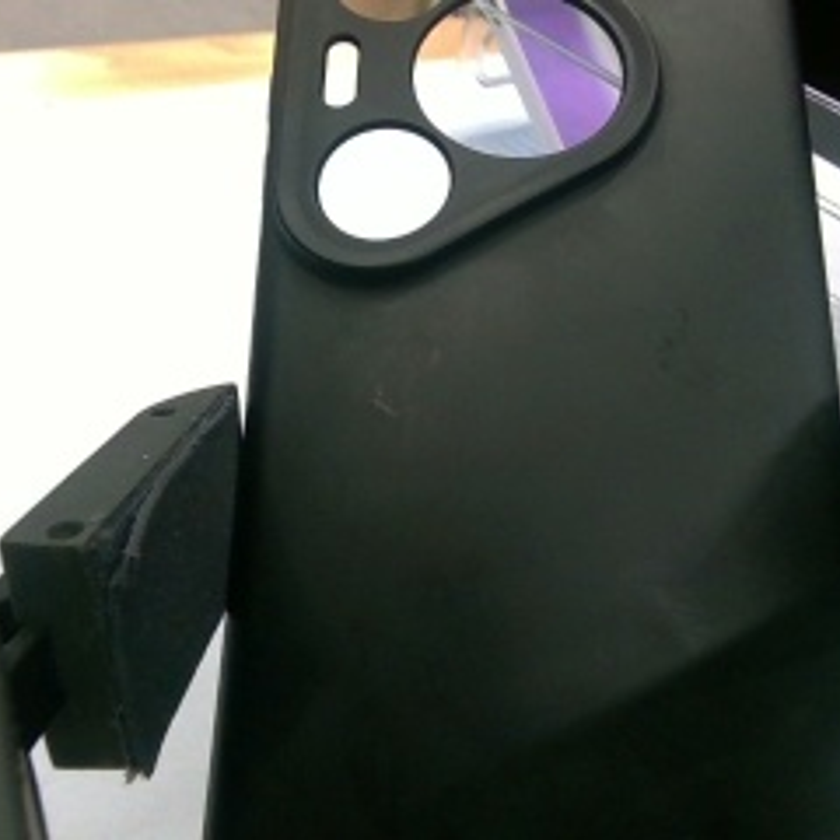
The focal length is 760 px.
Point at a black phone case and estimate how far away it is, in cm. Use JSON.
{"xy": [547, 642], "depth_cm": 9.0}
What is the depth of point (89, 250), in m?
0.269
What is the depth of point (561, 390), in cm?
9.7
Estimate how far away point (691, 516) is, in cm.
9.3
